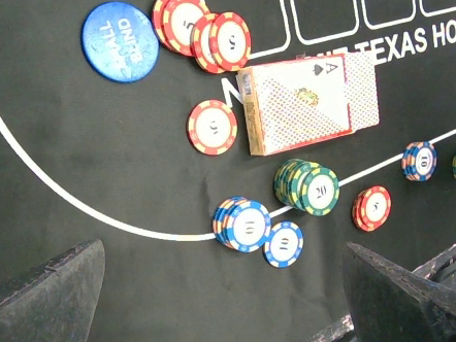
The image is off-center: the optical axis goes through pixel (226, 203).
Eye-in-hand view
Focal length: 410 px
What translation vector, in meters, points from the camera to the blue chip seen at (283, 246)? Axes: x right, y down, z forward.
(0.048, 0.037, 0.343)
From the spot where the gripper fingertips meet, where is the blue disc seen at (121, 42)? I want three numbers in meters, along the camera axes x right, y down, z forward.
(-0.065, -0.120, 0.106)
